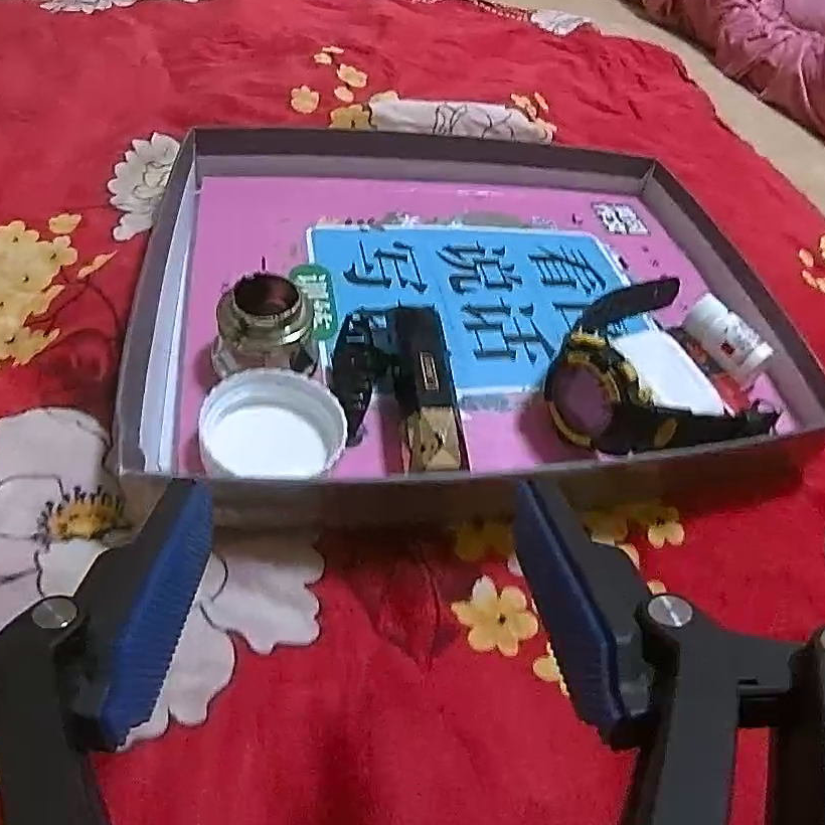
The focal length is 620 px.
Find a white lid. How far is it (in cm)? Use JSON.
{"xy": [273, 431], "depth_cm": 21.3}
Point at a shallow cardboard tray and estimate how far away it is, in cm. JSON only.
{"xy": [152, 331], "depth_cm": 23.3}
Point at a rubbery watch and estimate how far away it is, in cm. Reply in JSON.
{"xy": [605, 397], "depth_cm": 21.0}
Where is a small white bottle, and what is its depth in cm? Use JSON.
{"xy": [729, 335], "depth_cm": 25.8}
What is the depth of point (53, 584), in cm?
15.6
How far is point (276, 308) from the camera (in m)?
0.222
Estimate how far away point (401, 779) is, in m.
0.142
